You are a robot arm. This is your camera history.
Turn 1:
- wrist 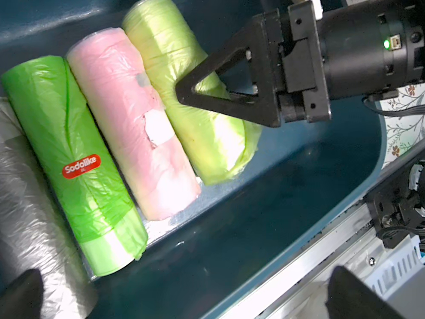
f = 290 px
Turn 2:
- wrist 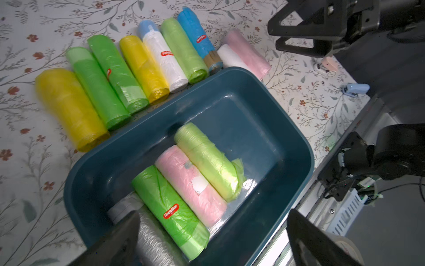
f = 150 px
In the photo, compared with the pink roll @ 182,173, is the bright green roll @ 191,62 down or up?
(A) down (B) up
(B)
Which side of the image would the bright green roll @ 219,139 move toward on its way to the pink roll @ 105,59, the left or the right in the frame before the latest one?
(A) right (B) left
(B)
